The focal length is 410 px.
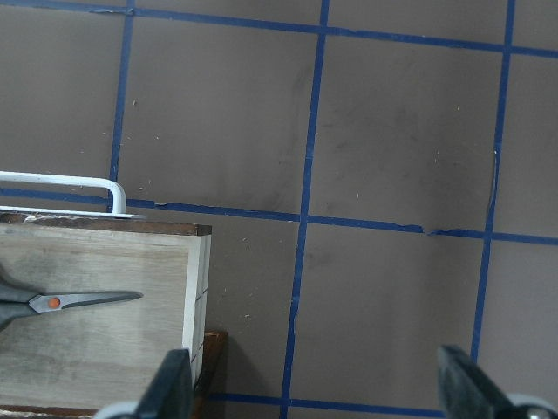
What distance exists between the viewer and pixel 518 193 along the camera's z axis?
1.692 ft

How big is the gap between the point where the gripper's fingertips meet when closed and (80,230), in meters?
0.304

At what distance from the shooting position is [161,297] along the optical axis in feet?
1.286

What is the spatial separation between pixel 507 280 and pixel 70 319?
513 mm

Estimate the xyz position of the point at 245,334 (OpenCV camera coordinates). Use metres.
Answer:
(-0.045, 0.159, 0.519)

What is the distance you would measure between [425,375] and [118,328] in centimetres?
38.4

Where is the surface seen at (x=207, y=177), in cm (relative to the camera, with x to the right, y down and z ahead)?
(-9.2, -4.1, 51.0)

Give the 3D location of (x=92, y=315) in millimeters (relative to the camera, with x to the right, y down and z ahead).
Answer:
(-181, 101, 390)

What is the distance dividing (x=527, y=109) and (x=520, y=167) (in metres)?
0.073

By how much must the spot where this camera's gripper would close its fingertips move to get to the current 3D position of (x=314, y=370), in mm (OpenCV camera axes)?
(32, 149, 362)

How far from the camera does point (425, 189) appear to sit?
514 millimetres

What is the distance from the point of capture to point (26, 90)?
1.648 feet

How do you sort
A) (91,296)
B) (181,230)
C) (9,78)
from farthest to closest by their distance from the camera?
(9,78) > (91,296) > (181,230)

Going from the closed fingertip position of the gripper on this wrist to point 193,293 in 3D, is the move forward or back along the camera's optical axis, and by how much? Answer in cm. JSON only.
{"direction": "forward", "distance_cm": 18.5}

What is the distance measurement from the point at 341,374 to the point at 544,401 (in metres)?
0.271

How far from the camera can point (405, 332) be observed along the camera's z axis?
522 millimetres

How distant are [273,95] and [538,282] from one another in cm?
41.6

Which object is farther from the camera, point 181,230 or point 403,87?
point 403,87

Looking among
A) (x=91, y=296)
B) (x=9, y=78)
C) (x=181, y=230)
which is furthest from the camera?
(x=9, y=78)

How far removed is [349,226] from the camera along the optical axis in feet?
1.689

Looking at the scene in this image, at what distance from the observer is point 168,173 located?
20.05 inches

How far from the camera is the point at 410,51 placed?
506 mm

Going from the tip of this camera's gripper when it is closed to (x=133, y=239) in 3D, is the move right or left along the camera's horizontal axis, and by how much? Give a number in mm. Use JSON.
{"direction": "left", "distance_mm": 142}

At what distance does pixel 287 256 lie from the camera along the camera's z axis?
1.691 ft

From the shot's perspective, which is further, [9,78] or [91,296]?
[9,78]

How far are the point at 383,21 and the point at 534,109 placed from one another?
223 millimetres

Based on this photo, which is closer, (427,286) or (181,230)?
(181,230)
